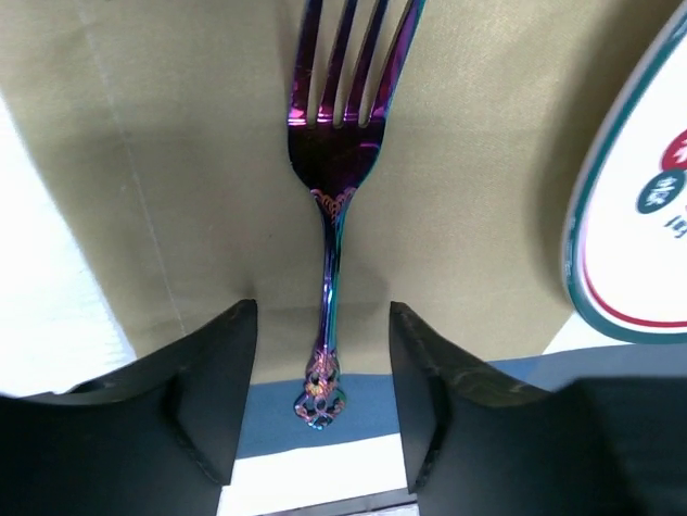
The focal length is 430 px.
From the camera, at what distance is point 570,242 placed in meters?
0.140

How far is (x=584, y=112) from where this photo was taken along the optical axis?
123 mm

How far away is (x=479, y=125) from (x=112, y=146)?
9.7cm

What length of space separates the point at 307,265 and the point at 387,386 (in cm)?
9.4

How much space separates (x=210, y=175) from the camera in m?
0.114

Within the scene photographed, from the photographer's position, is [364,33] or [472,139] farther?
[472,139]

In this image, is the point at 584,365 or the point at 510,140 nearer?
the point at 510,140

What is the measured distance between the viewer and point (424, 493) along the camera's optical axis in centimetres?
8.7

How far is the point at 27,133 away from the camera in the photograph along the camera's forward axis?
0.322ft

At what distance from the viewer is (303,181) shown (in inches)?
4.72

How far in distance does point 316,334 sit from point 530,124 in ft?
0.343

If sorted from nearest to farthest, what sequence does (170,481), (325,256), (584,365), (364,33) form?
1. (170,481)
2. (364,33)
3. (325,256)
4. (584,365)

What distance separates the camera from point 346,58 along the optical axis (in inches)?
3.97

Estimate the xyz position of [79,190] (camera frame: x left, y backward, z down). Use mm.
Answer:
(69, -110, -18)

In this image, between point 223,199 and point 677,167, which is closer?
point 223,199

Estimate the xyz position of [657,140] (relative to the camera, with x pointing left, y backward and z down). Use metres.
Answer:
(-0.098, -0.134, -0.037)

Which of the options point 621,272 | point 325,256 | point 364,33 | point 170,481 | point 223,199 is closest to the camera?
point 170,481

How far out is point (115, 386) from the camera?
0.243 feet

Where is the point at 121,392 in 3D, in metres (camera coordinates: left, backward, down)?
(0.036, -0.068, 0.022)

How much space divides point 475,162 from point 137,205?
0.322 feet

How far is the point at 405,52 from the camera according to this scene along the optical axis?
0.330ft

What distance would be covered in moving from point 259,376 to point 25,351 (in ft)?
0.283

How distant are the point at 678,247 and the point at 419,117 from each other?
135mm
